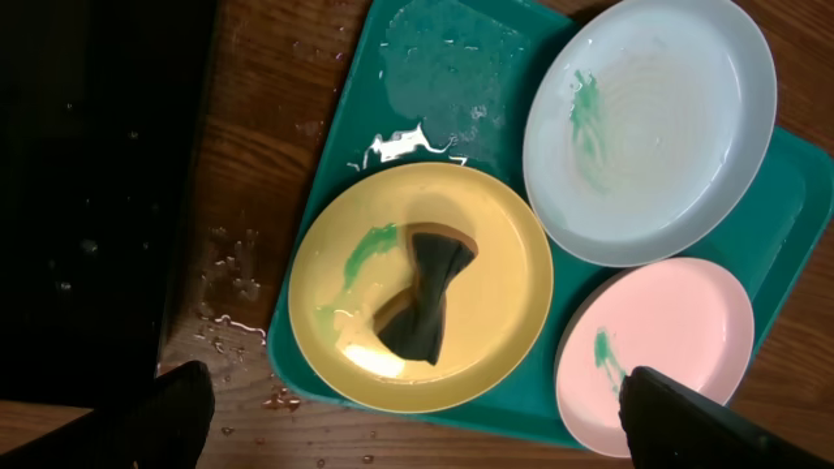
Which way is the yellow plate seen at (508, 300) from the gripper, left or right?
right

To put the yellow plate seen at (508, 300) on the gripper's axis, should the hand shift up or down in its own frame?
down

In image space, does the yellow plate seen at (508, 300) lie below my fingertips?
no

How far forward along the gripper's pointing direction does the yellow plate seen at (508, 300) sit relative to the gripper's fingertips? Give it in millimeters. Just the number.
200

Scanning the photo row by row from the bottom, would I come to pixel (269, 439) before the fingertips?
yes

